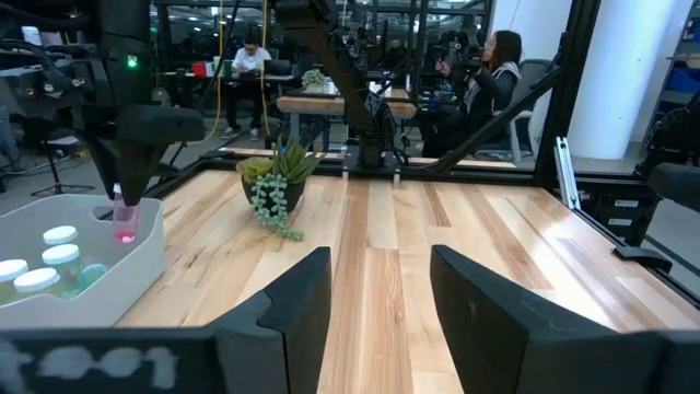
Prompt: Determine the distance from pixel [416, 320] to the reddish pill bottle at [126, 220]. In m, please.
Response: 0.323 m

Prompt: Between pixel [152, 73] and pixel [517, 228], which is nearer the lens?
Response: pixel [152, 73]

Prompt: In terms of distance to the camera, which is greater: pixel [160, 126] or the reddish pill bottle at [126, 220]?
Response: the reddish pill bottle at [126, 220]

